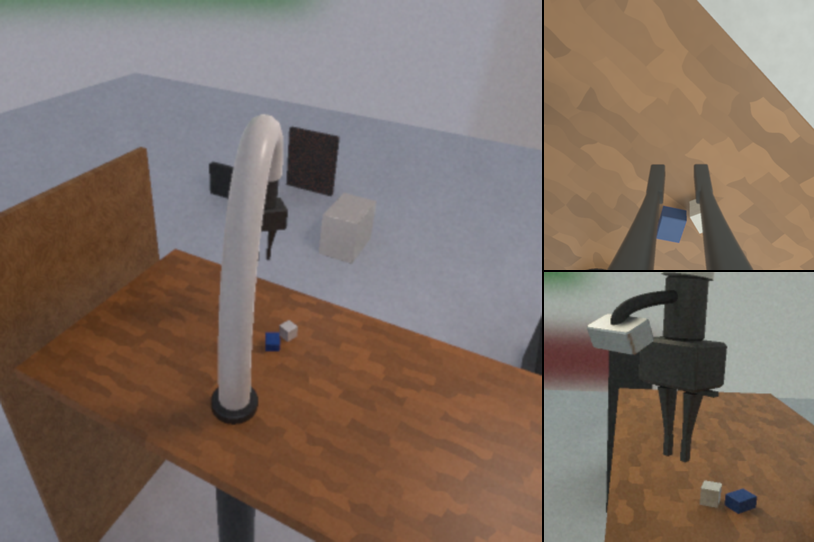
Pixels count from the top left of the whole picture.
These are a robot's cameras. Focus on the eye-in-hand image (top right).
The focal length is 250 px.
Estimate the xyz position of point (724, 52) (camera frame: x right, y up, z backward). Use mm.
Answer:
(45, 82, -253)

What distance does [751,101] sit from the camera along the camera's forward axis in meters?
0.273

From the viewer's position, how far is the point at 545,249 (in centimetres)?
37.0

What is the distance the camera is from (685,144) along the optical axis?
11.63 inches

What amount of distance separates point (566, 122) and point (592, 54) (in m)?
0.083

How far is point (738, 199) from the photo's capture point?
1.071ft

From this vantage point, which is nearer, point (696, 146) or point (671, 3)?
point (671, 3)

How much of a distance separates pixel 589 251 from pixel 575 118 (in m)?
0.206

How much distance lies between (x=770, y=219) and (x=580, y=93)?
0.284m

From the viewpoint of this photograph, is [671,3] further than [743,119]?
No

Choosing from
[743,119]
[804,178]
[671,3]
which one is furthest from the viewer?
[804,178]

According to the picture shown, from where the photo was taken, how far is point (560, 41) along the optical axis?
0.252 meters

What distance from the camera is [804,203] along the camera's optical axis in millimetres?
327

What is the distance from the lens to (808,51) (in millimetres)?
1141

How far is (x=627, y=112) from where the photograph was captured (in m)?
0.281

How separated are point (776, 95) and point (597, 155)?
0.700 ft

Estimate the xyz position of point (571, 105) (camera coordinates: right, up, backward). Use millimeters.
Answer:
(-117, 32, -279)
